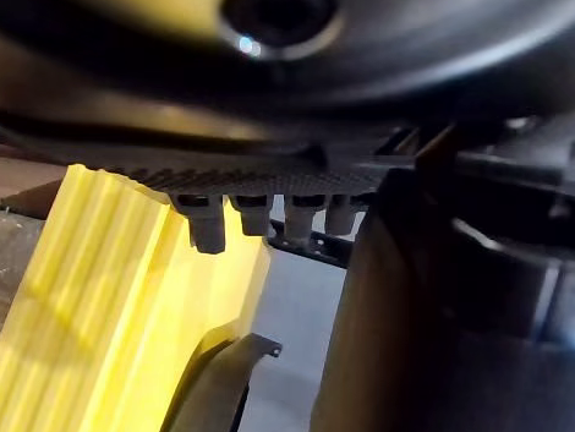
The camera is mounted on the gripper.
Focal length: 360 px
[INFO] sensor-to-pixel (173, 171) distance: 7.1 centimeters
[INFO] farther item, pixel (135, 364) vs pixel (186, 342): pixel (186, 342)
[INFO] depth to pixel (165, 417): 23.1 centimeters
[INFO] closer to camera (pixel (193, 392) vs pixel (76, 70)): pixel (76, 70)
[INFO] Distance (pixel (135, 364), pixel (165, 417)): 10.2 centimeters
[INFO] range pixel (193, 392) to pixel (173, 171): 21.8 centimeters
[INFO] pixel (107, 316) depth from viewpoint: 13.7 centimeters
